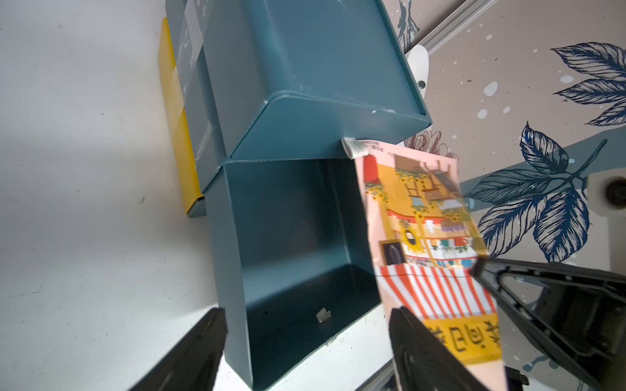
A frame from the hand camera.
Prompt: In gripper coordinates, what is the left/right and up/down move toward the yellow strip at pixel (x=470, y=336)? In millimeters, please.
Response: 101 mm right, 50 mm down

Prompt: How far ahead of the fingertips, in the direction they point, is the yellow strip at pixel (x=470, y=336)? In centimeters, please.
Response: 2.2 cm

